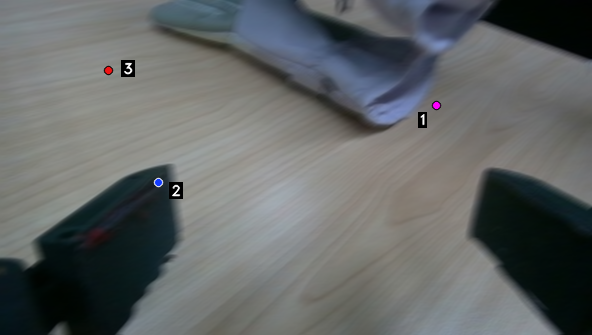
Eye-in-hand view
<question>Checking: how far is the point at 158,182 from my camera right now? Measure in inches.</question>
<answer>3.0 inches</answer>
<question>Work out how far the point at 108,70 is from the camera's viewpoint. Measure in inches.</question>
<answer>8.8 inches</answer>
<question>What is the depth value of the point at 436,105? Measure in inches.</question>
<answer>9.3 inches</answer>
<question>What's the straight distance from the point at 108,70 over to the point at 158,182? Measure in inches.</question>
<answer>7.7 inches</answer>
